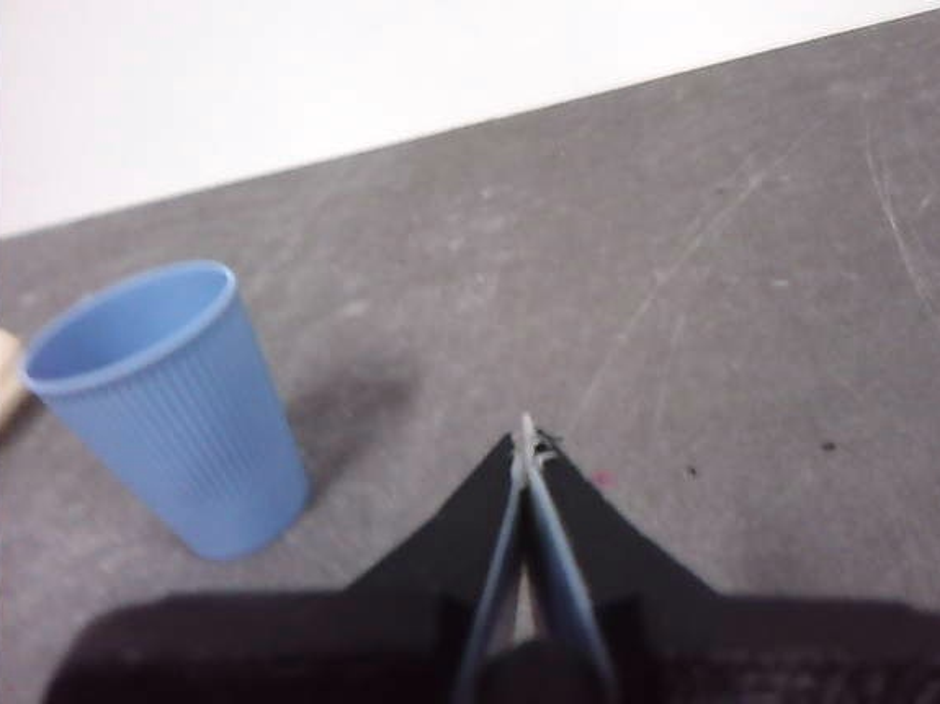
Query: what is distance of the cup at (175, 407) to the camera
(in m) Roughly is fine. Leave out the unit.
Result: 0.27
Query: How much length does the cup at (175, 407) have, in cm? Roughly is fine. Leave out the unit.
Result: 12
